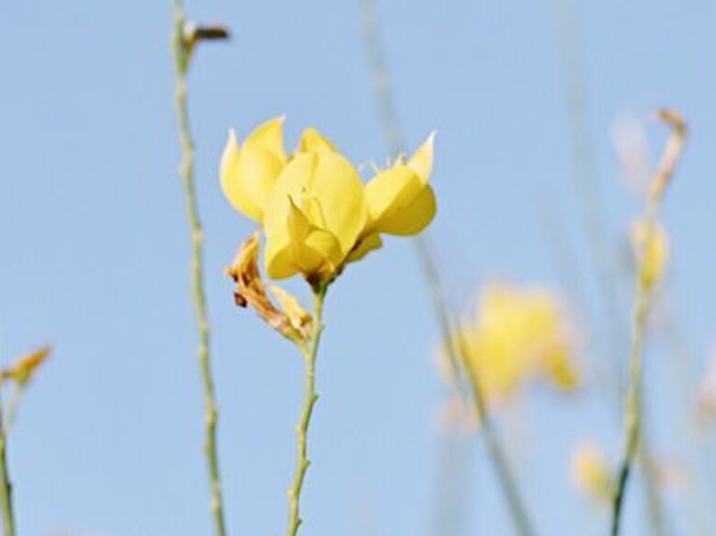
Q: So how long's the yellow petal pair near (322, 200)? Tell me briefly.
A: 3.8 cm end to end.
